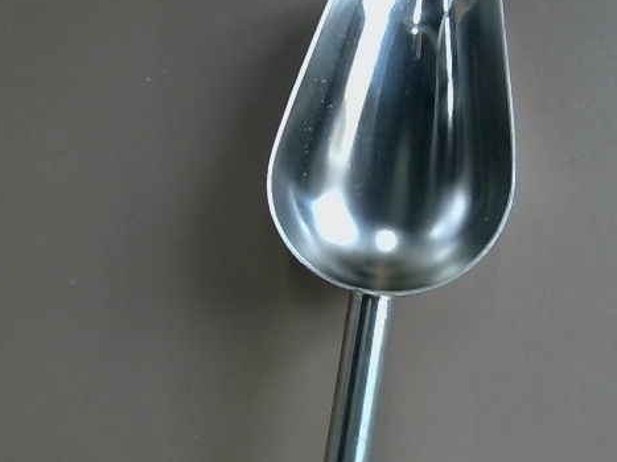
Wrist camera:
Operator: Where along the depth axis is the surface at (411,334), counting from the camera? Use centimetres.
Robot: 24.4
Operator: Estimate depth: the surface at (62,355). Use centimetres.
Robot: 27.4
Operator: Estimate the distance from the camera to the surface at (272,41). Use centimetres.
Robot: 26.0
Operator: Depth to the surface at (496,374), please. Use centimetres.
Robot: 23.7
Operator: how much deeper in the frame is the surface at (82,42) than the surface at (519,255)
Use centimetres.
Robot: 4.0
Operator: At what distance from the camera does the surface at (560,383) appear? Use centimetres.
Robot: 23.2
